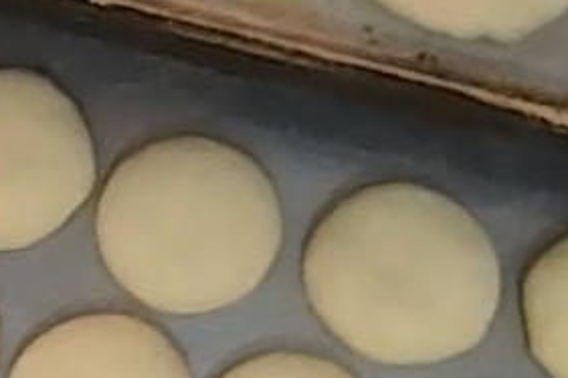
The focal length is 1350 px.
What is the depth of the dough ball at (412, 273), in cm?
50.1
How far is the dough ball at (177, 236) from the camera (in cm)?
51.0
